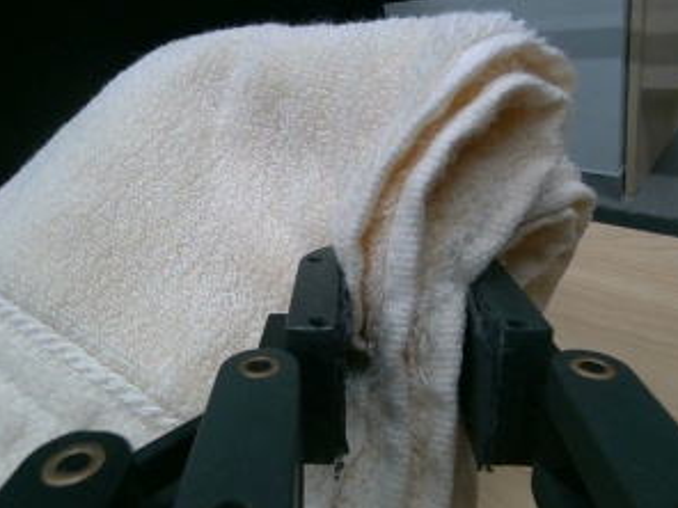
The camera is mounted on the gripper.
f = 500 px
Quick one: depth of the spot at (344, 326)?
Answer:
79mm
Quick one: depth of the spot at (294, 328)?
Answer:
72mm
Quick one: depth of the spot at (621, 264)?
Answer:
413mm
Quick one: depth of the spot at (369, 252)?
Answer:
83mm
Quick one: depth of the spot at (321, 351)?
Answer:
72mm
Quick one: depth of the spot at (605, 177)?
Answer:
1392mm
